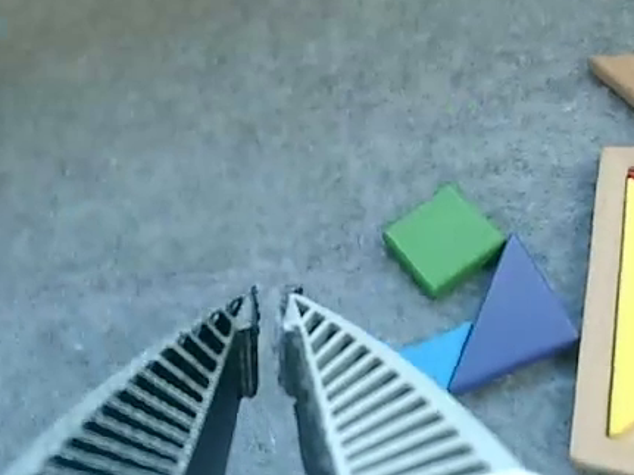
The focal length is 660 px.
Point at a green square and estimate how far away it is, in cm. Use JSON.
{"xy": [443, 237], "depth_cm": 25.3}
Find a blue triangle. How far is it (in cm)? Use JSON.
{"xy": [515, 312], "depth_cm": 23.1}
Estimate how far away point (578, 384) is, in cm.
21.0
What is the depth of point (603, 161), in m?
0.245
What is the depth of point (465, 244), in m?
0.249
